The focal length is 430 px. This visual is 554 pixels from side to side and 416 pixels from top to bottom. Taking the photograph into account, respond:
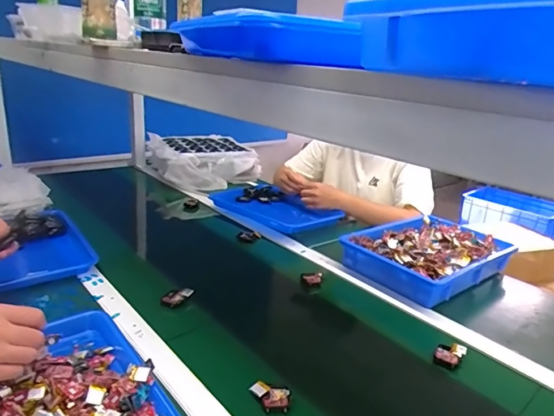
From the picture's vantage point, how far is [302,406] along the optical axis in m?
0.541

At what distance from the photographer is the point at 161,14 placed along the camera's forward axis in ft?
2.706

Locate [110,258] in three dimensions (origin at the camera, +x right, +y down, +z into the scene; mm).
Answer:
(-566, 170, 1449)

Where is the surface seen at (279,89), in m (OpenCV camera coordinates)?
(0.002, -0.105, 0.380)

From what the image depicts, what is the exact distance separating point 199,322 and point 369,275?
0.364 m

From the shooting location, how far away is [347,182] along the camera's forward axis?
4.352 ft

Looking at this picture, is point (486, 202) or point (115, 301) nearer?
point (115, 301)

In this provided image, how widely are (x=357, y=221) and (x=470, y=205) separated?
172.0 centimetres

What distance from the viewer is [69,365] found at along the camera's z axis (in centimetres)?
53.0

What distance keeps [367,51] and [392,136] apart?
0.202 ft

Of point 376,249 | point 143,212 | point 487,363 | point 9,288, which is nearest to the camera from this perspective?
point 487,363

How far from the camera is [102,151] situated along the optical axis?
207.6 centimetres

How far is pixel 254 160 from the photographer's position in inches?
56.68

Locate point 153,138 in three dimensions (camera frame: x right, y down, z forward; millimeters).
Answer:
(-432, -244, 1490)

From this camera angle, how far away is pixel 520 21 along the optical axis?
196 mm

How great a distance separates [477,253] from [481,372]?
0.303 meters

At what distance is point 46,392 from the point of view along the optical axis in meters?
0.491

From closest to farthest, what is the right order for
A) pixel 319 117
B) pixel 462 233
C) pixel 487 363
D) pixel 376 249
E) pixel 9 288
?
pixel 319 117
pixel 487 363
pixel 9 288
pixel 376 249
pixel 462 233

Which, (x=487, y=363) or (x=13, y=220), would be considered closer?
(x=487, y=363)

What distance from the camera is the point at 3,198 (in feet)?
3.311

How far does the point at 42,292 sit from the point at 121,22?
0.644 m

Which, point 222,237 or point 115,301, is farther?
point 222,237

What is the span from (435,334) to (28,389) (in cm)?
61.6
